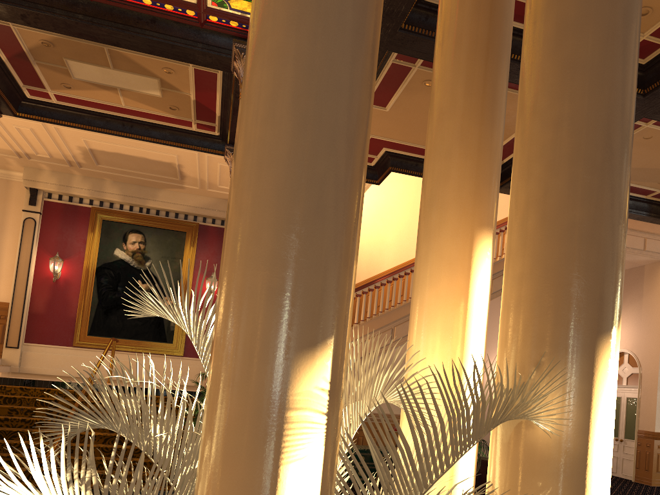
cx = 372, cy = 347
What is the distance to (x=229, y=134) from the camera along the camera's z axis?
9.44 m

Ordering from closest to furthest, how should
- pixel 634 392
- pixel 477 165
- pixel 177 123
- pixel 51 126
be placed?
1. pixel 477 165
2. pixel 177 123
3. pixel 51 126
4. pixel 634 392

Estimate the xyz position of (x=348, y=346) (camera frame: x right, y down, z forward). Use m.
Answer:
(-0.07, 0.00, 1.46)

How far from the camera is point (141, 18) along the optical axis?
6.78 meters

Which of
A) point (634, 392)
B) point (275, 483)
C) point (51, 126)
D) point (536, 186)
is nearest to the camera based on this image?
point (275, 483)

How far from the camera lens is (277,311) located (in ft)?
4.27

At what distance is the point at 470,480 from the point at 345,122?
1.55m

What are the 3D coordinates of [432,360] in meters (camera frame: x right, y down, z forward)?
(0.24, 0.06, 2.34)

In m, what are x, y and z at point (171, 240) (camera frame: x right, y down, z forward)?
(-5.19, -2.73, 14.26)

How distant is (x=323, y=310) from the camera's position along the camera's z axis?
4.41 feet

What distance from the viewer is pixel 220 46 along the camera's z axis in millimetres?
7046

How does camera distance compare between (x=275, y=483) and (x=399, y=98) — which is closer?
(x=275, y=483)

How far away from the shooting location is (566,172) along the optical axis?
1575 millimetres

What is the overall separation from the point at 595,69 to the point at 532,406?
97 cm

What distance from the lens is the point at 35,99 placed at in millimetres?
9343

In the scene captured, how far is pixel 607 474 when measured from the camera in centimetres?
157

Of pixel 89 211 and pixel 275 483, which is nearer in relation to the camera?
pixel 275 483

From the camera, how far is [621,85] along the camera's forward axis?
5.26 ft

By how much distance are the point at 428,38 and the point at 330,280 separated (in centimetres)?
612

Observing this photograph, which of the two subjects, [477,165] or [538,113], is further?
[477,165]

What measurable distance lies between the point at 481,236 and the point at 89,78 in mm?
8641

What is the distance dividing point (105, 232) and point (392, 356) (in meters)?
7.88

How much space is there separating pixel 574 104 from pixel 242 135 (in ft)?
3.05
